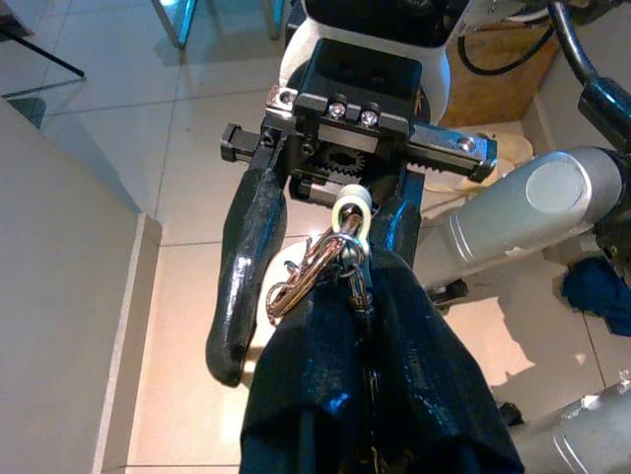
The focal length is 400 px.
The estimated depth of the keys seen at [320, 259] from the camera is 8 cm.
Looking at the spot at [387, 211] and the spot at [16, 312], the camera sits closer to the spot at [387, 211].
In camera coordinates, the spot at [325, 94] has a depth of 12 cm.
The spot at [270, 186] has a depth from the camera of 13 cm.
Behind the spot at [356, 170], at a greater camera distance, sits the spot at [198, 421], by 74 cm.
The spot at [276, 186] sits 13 cm from the camera.
